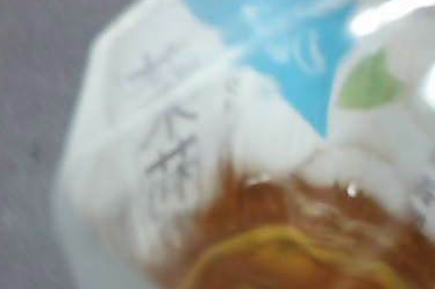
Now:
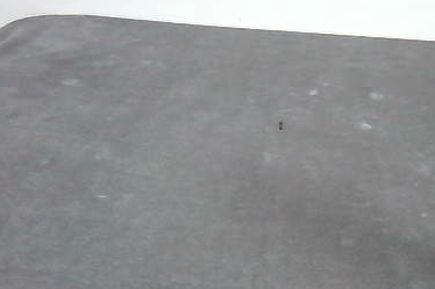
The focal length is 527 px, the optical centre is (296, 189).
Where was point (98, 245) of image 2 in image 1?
out of view
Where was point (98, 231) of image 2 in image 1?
out of view
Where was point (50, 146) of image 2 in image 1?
out of view
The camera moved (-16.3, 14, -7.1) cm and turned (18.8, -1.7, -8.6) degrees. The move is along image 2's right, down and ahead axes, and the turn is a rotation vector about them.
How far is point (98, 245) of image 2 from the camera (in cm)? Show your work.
In image 1: out of view, so can't triangulate
Estimated depth: about 32.2 cm
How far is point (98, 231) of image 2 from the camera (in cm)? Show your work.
In image 1: out of view, so can't triangulate
Estimated depth: about 33.3 cm
